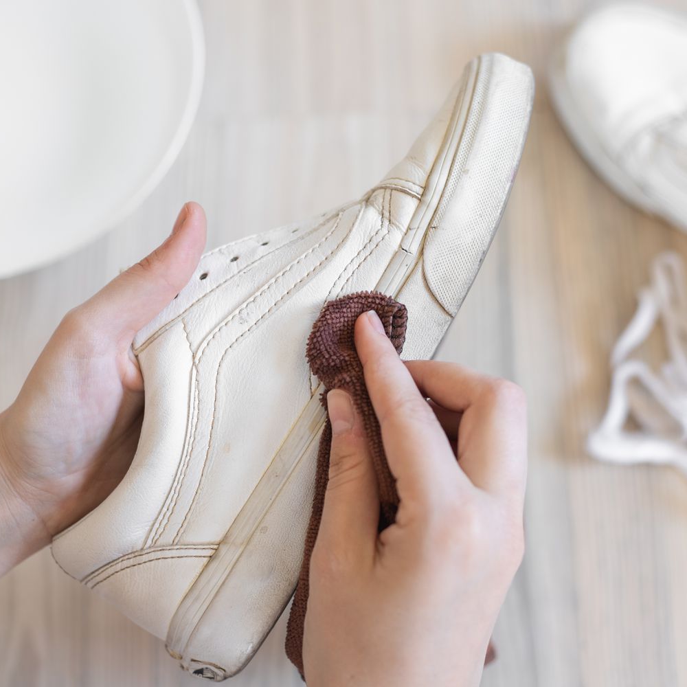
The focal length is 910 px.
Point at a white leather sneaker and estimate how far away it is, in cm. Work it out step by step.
Location: (263, 389)
Edges: (124, 611), (505, 60)
Apparent span = √((505 - 124)² + (611 - 60)²) = 670 px
Physical span ≈ 25.4 cm
Distance = focal length · physical span / apparent span = 910 · 25.4 / 670 = 34.5 cm
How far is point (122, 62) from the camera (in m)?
0.44
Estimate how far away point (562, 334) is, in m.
0.46
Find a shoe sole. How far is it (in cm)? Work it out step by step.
Location: (290, 472)
Edges: (192, 672), (506, 60)
Apparent span = √((506 - 192)² + (672 - 60)²) = 688 px
Physical span ≈ 25.5 cm
Distance = focal length · physical span / apparent span = 910 · 25.5 / 688 = 33.7 cm
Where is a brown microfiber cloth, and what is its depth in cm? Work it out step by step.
Location: (347, 378)
Edges: (303, 674), (362, 292)
Apparent span = √((362 - 303)² + (674 - 292)²) = 387 px
Physical span ≈ 14.2 cm
Distance = focal length · physical span / apparent span = 910 · 14.2 / 387 = 33.4 cm
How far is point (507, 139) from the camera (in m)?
0.38
